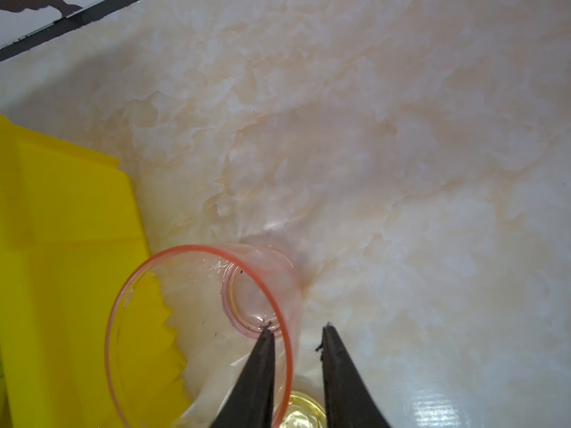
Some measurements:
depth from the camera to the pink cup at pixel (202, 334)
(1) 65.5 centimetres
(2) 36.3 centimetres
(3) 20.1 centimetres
3
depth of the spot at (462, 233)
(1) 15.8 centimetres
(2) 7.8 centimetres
1
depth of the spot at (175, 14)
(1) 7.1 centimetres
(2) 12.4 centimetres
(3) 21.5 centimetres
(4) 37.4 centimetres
3
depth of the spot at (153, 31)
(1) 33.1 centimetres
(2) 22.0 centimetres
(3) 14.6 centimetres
2
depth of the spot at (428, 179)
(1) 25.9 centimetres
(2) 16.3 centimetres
2
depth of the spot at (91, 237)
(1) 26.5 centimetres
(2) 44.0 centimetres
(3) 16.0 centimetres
3
